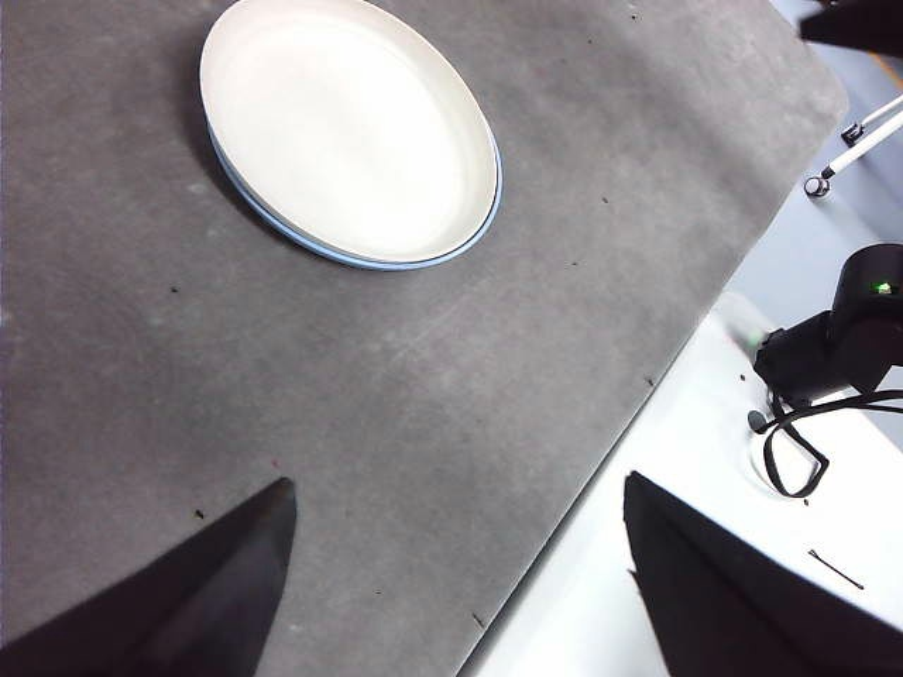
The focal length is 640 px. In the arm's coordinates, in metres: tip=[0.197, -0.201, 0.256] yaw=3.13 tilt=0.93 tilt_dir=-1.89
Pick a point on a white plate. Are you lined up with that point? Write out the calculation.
White plate: pixel (346, 127)
Spot straight below the gripper: (286, 620)
Error right in the picture ≈ -0.004 m
Error up in the picture ≈ 0.312 m
Picture right, in the arm's axes = (cos(yaw), sin(yaw)) = (cos(3.13), sin(3.13)) = (-1.000, 0.012)
Picture up, in the arm's axes = (-sin(yaw), cos(yaw)) = (-0.012, -1.000)
Move = error right × picture right + error up × picture up = -0.004 × (-1.000, 0.012) + 0.312 × (-0.012, -1.000) = (0.000, -0.312) m
New position = tip + move = (0.197, -0.201) + (0.000, -0.312) = (0.197, -0.513) m
Distance to move = √(0.000² + (-0.312)²) = 0.312 m
Lined up (within 0.02 m)? 0.312 ≥ 0.02, so no
